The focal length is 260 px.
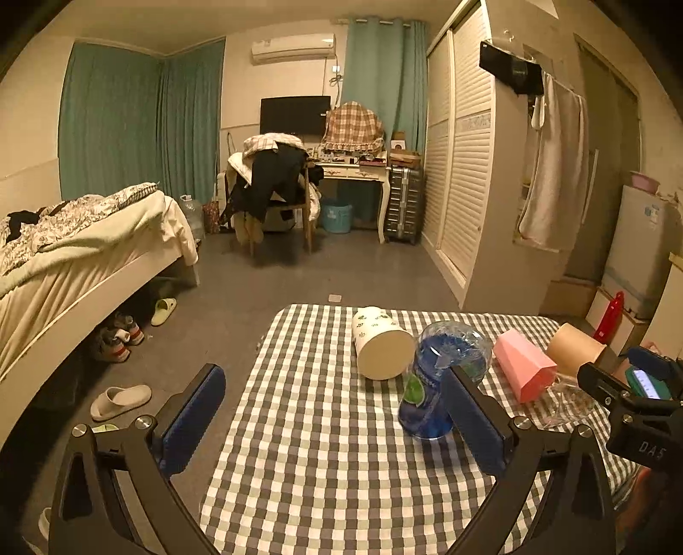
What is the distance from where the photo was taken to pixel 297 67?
6.631ft

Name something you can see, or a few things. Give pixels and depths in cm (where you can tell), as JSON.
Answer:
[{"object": "brown paper cup", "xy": [574, 348]}, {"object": "blue bottle", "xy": [427, 411], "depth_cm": 21.3}, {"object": "checked tablecloth", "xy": [324, 461], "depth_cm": 20.8}]

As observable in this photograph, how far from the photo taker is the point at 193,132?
8.127 feet

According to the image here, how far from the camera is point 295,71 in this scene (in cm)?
204.3

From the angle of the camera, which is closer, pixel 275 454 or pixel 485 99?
pixel 275 454

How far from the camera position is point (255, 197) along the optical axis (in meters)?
1.546

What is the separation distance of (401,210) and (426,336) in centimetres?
223.9

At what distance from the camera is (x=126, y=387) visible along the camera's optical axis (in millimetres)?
783

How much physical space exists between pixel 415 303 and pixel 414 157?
1417mm

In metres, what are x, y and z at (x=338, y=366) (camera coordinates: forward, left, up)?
(0.323, -0.009, -0.094)

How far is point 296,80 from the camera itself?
209.3 cm

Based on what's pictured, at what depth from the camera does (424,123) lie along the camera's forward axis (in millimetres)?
2153

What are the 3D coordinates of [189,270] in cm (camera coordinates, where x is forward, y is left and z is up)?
(149.2, 90.0, 14.3)

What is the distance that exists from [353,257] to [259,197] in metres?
0.884

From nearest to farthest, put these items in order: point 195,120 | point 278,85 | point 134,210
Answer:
point 134,210 < point 278,85 < point 195,120

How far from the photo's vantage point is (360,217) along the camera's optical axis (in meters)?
2.663

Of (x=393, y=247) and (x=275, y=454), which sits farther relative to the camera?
(x=393, y=247)

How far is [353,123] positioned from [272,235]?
4.541 feet
